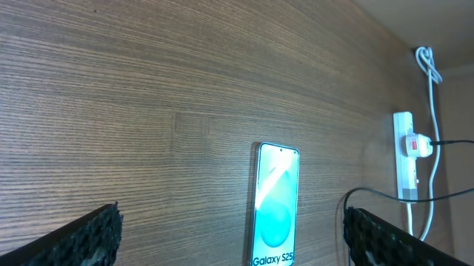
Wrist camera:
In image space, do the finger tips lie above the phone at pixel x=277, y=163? No.
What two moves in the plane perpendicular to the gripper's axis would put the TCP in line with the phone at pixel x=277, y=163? The in-plane displacement from the gripper axis to the phone at pixel x=277, y=163 amounts to 49 millimeters right and 89 millimeters down.
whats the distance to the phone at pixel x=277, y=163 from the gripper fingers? Measured from the fingertips, the phone at pixel x=277, y=163 is 203 millimeters away.
